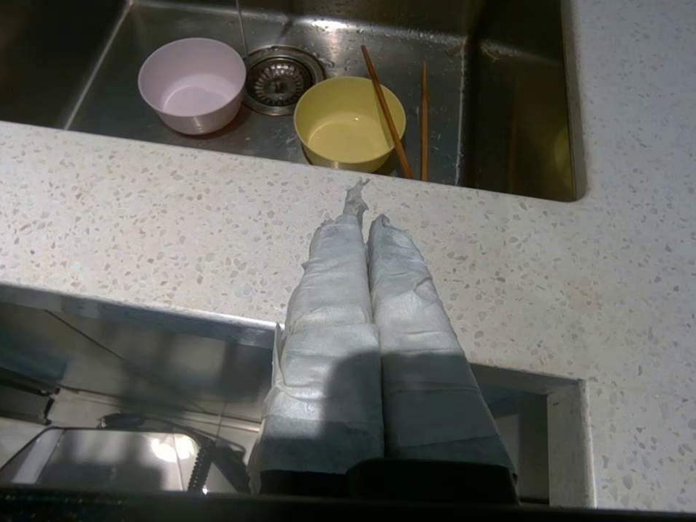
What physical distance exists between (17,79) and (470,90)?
0.510 m

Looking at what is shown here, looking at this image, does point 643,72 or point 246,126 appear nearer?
point 643,72

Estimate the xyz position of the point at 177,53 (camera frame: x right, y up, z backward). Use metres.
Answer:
(-0.205, 0.249, -0.546)

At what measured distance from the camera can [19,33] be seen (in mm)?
461

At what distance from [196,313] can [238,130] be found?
14.76 inches

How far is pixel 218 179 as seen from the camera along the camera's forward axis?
258mm

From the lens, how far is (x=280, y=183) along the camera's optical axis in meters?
0.259

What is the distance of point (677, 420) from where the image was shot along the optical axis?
0.215 m

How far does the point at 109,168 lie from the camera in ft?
0.841

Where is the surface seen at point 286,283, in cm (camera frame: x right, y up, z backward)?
(-3.2, -1.1, -23.5)

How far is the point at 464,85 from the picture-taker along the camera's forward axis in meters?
0.591

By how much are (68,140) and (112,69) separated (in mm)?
383

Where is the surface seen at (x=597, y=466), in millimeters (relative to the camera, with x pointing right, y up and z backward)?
(105, -87, -204)

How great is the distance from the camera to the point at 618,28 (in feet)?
1.069

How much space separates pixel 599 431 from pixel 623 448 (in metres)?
0.011

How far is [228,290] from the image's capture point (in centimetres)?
23.1

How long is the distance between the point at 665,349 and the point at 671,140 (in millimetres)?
132

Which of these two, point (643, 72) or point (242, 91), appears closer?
point (643, 72)

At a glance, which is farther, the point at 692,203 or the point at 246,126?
the point at 246,126

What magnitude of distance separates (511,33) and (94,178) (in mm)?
404

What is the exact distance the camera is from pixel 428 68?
0.603 m
